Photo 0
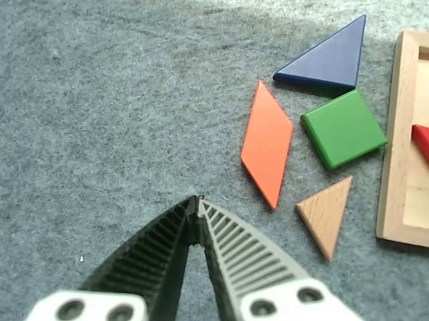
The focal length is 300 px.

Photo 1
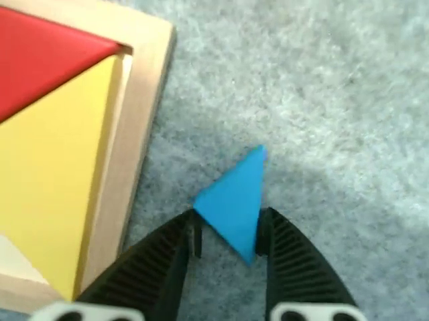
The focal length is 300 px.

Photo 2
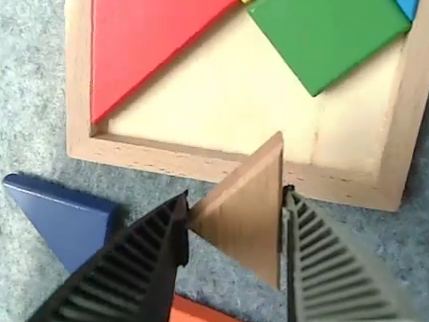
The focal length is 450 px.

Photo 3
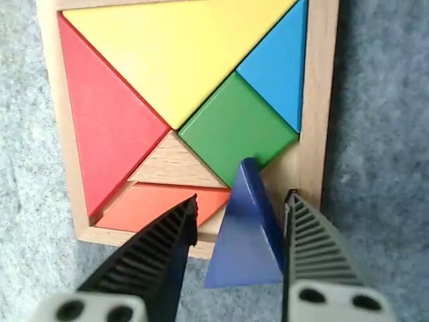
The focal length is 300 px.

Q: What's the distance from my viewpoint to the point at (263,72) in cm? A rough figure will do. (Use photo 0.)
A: 19
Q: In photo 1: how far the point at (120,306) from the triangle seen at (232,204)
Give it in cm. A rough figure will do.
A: 5
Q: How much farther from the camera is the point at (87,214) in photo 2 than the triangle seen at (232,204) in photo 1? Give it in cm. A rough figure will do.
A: 7
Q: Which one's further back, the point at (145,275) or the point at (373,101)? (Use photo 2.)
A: point at (373,101)
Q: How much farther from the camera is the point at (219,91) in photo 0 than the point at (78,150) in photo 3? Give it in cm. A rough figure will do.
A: 4
